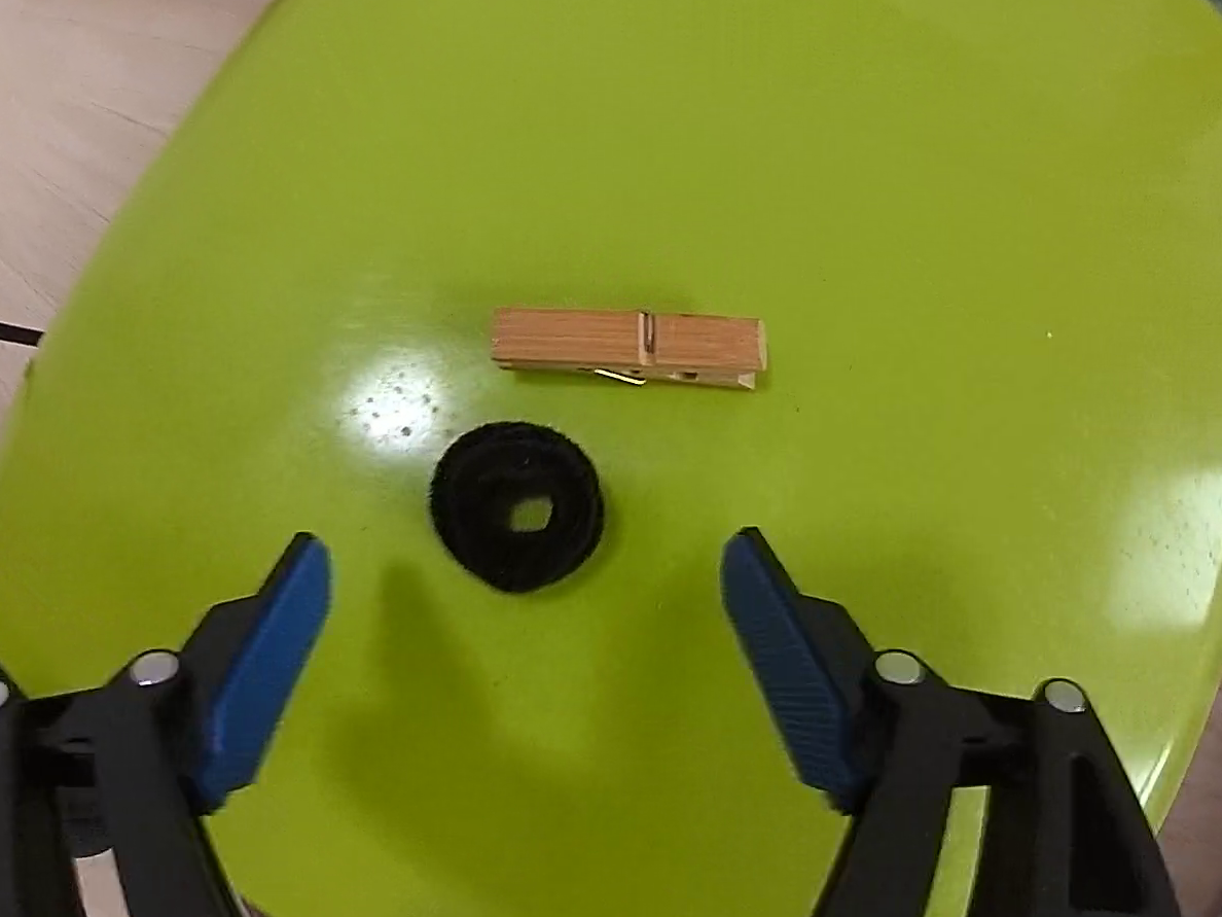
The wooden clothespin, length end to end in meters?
0.060 m

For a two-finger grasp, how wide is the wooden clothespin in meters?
0.014 m

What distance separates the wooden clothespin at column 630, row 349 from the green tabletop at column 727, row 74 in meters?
0.094 m

